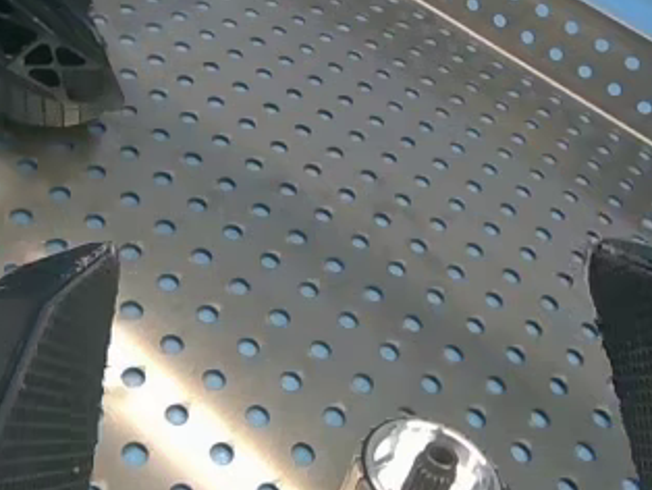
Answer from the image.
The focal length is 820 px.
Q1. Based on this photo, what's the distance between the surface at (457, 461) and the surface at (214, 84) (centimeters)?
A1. 17.9 centimeters

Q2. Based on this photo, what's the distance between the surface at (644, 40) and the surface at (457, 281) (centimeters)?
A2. 16.2 centimeters

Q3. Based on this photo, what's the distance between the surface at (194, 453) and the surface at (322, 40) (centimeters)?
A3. 20.9 centimeters

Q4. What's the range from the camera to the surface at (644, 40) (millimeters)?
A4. 368 millimeters

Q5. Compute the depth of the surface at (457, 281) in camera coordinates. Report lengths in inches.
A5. 11.3 inches

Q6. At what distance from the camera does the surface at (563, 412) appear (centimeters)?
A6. 26.4 centimeters

